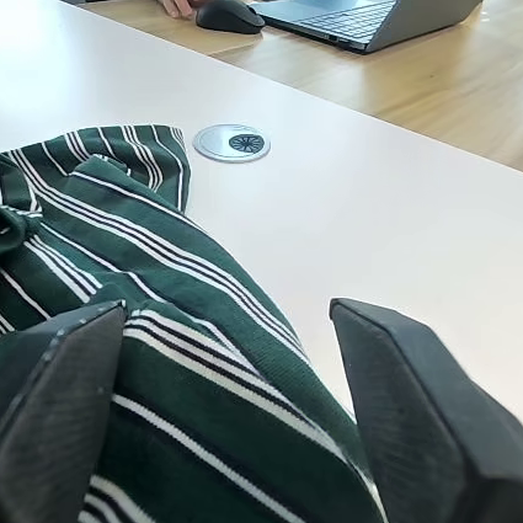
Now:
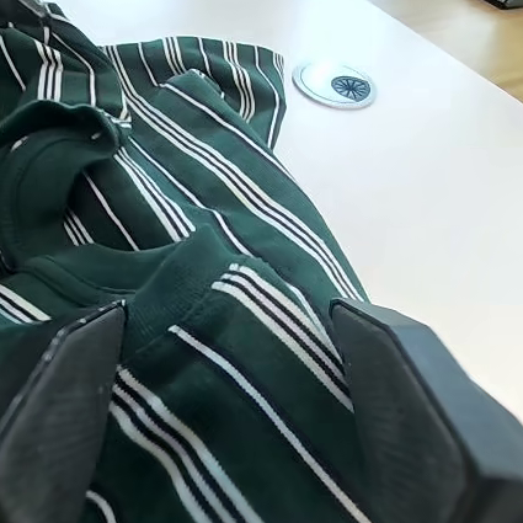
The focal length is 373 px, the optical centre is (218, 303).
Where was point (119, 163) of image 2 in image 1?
[30, 249]
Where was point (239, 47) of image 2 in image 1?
[136, 128]
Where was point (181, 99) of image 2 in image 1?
[88, 181]
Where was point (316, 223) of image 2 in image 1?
[226, 262]
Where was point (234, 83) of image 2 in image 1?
[138, 159]
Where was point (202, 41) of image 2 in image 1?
[101, 129]
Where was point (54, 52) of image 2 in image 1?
out of view
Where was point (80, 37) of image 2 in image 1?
out of view
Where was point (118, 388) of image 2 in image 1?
hidden
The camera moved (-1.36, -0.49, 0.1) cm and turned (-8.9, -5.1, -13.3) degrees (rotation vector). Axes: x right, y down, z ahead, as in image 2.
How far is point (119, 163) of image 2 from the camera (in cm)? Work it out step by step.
Same point in image 1: (30, 249)
Lens distortion: small
With the camera's turn undone = (30, 249) rotated by (8.9, 5.1, 13.3) degrees = (87, 153)
Disparity in x = 87 − 119 = -32 px
Pixels from centre = 87 − 218 = -131 px
Depth = (focal length × move right − pixels from centre × move ahead) ÷ disparity = (373 × (-1.36) − (-131) × 0.1) ÷ (-32) = (-507.28 − (-13.1)) ÷ (-32) = -494.18 ÷ (-32) = 15.4 cm
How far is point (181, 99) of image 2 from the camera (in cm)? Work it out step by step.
Same point in image 1: (88, 181)
Lens distortion: small
With the camera's turn undone = (88, 181) rotated by (8.9, 5.1, 13.3) degrees = (156, 92)
Disparity in x = 156 − 181 = -25 px
Pixels from centre = 156 − 218 = -62 px
Depth = (focal length × move right − pixels from centre × move ahead) ÷ disparity = (373 × (-1.36) − (-62) × 0.1) ÷ (-25) = (-507.28 − (-6.2)) ÷ (-25) = -501.08 ÷ (-25) = 20.0 cm
